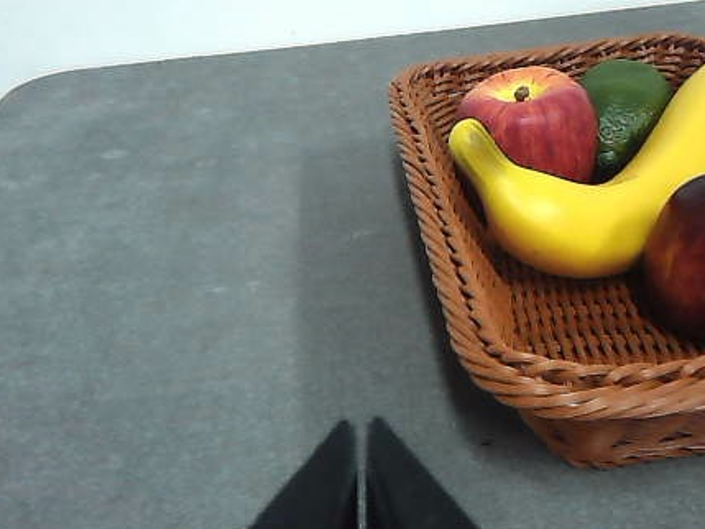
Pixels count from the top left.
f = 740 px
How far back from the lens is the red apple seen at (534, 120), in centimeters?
33 cm.
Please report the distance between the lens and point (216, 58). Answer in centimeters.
70 cm.
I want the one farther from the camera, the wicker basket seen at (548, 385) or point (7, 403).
Point (7, 403).
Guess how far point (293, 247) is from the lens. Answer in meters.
0.40 m.
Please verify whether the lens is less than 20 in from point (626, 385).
Yes.
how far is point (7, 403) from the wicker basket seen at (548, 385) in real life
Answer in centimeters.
23 cm.
